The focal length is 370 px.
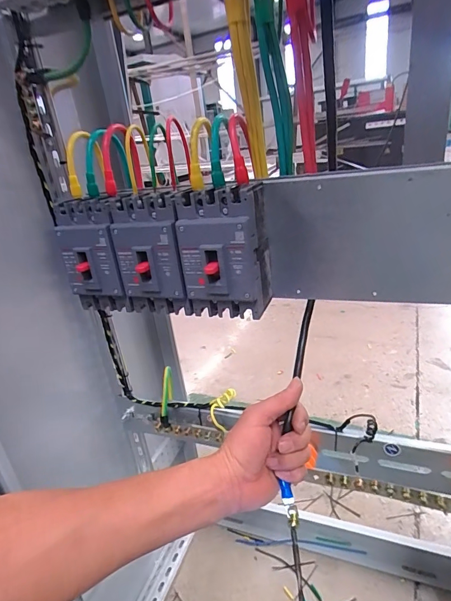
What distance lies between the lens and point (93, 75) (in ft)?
1.55

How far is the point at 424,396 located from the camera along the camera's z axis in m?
1.15

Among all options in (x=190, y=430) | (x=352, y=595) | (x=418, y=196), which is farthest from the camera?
(x=352, y=595)

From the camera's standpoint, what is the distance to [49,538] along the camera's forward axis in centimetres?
29.2

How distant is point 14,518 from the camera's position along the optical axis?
0.30m

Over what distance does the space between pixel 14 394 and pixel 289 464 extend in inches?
16.95

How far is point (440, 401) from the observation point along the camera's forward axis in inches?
44.24

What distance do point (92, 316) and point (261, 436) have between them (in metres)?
0.32

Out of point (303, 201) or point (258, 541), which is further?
point (258, 541)

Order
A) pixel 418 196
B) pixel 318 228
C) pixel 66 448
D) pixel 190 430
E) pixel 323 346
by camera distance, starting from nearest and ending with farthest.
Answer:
pixel 418 196
pixel 318 228
pixel 190 430
pixel 66 448
pixel 323 346

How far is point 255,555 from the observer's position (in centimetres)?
77.7

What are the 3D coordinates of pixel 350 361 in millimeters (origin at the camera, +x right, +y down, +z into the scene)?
(453, 220, 1349)

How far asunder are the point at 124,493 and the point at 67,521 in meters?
0.05

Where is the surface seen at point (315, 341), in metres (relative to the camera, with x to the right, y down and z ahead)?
(0.363, 0.166, 1.503)

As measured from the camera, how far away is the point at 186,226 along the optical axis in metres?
0.36

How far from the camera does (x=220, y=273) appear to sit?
0.36m

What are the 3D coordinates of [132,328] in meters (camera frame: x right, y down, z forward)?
(-0.181, 0.054, 0.722)

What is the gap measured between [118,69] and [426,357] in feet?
4.31

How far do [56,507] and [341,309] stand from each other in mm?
1613

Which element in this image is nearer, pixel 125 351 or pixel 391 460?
pixel 391 460

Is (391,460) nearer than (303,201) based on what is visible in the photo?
No

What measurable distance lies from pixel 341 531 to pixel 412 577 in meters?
0.14

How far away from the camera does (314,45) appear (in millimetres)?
334
